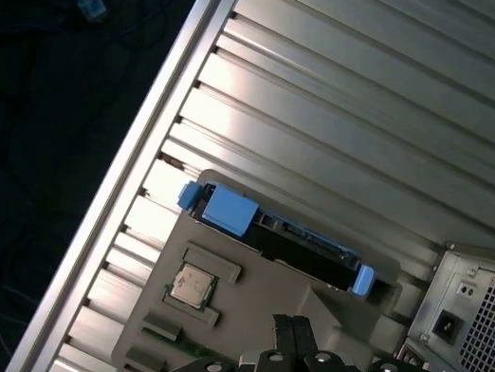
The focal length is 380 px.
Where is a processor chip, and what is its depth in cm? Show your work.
Pixel: (192, 284)
Opposite edges: (175, 277), (208, 294)
Size in the image = √((208 - 175)² + (294 - 277)²) = 37 px
Actual size ≈ 3.4 cm
Distance from the camera = focal length × actual size / size in the image = 380 × 3.4 / 37 = 34.9 cm
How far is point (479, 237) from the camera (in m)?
0.377
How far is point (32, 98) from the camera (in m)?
1.149
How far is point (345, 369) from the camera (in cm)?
10.3
